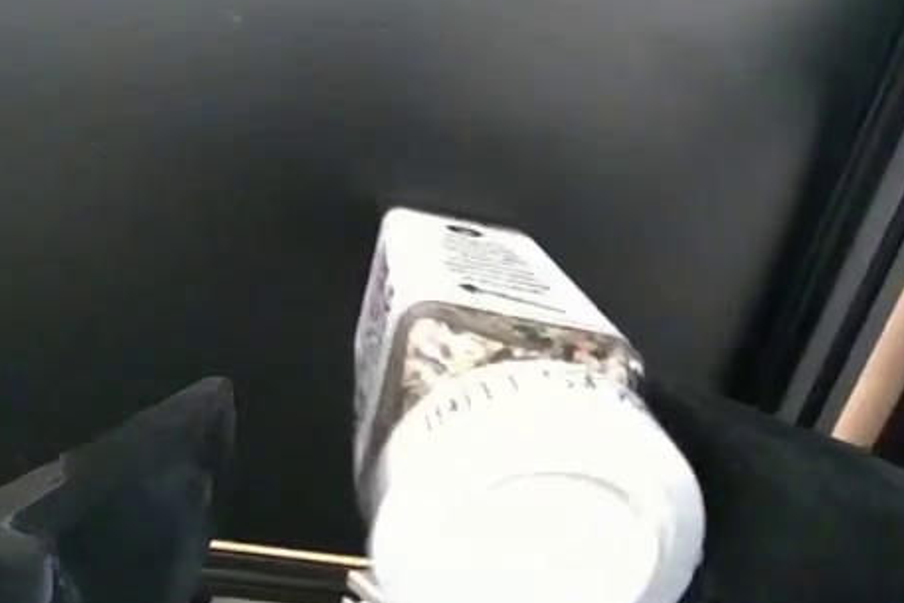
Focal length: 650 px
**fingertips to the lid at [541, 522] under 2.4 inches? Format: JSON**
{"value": true}

